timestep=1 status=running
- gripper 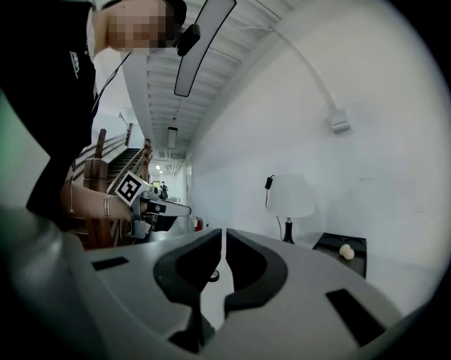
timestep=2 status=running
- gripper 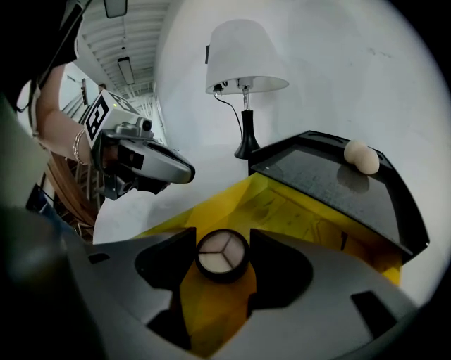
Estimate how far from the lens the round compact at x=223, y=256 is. Approximately 0.079 m.
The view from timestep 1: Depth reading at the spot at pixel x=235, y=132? Roughly 1.101 m.
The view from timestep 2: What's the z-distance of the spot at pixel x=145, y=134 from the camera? I'd say 0.147 m.
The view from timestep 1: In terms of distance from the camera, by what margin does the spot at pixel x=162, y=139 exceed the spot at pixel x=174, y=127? My estimate is 0.626 m.
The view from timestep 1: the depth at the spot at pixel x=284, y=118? 0.577 m.
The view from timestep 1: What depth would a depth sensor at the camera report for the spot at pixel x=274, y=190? About 0.438 m.
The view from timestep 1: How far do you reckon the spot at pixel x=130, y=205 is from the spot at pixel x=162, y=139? approx 3.803 m
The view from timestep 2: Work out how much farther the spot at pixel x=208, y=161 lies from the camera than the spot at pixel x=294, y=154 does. It's 0.189 m deeper.
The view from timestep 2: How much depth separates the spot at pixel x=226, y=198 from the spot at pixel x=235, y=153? Roughly 0.220 m.
